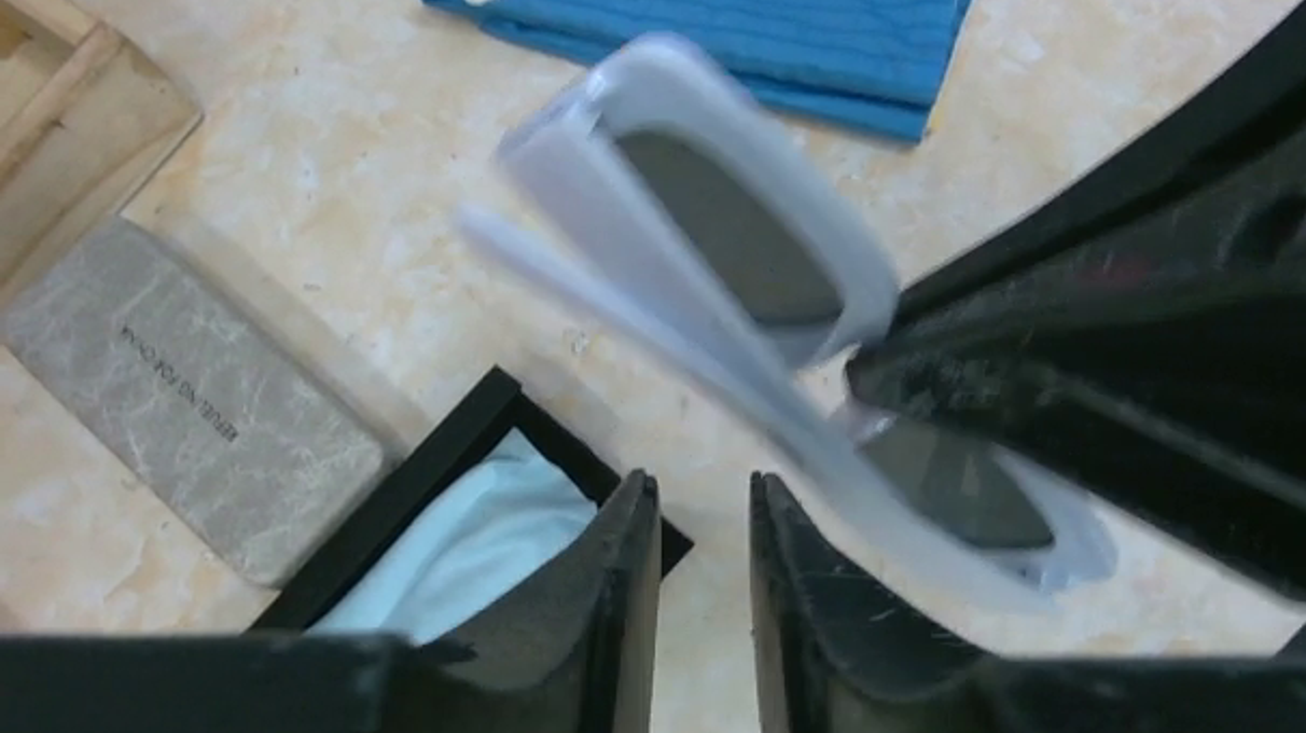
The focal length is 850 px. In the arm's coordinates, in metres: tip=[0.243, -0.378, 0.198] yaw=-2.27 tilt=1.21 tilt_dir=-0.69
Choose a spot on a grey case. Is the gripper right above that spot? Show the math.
Grey case: pixel (231, 434)
Spot straight below the gripper: (728, 595)
Gap right in the picture: about -0.180 m
Gap up in the picture: about 0.054 m
Picture right, in the arm's axes = (cos(yaw), sin(yaw)) = (cos(-2.27), sin(-2.27)) = (-0.644, -0.765)
Picture up, in the arm's axes = (-sin(yaw), cos(yaw)) = (0.765, -0.644)
Move = gap right * picture right + gap up * picture up = -0.180 * (-0.644, -0.765) + 0.054 * (0.765, -0.644) = (0.157, 0.103) m
New position = tip + move = (0.243, -0.378) + (0.157, 0.103) = (0.400, -0.275) m
Length of the move = sqrt(0.157^2 + 0.103^2) = 0.188 m
Lined up (within 0.02 m)? 0.188 >= 0.02, so no
